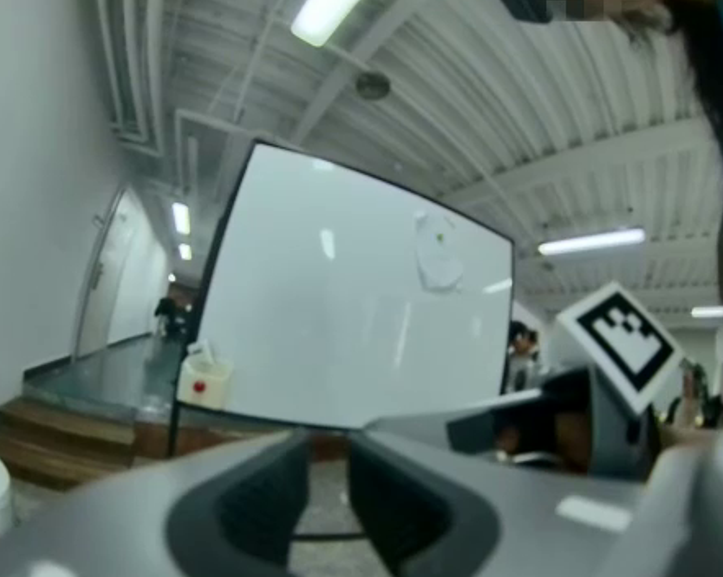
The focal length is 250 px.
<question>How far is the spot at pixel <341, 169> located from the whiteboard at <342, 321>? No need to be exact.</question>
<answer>531 mm.</answer>
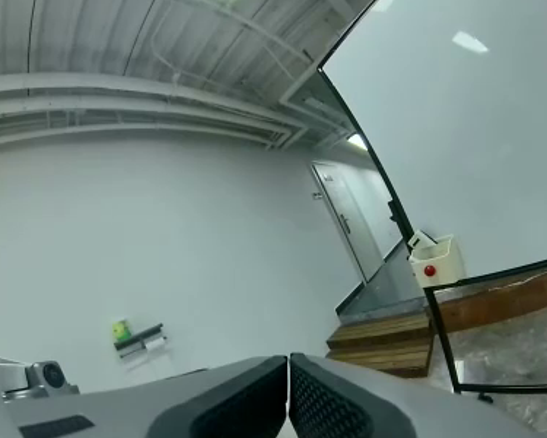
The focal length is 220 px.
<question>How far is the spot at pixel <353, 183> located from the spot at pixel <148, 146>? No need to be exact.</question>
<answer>3298 mm.</answer>
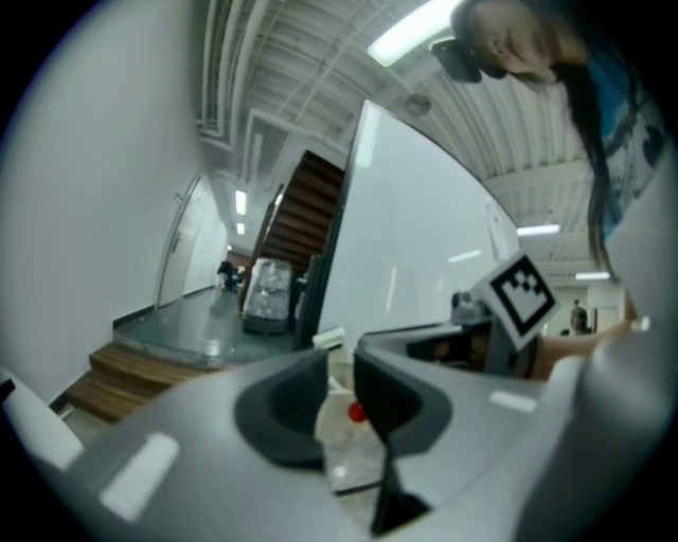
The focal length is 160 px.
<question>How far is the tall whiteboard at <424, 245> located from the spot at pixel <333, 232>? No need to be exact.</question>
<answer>240 mm.</answer>
